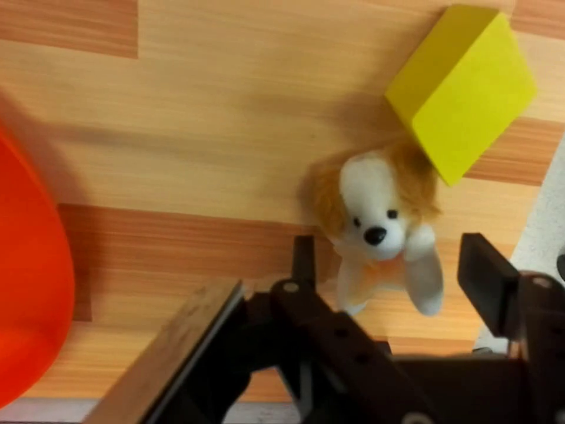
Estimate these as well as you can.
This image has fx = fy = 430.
Point to a wooden counter, then give the depth in centimetres. 196,130, 17.3 cm
which one is more distant the surface at 424,295 or the yellow block The surface at 424,295 is further.
Give a pixel on the animal plush toy, and its distance along the optical axis in centimetres. 376,200, 15.8 cm
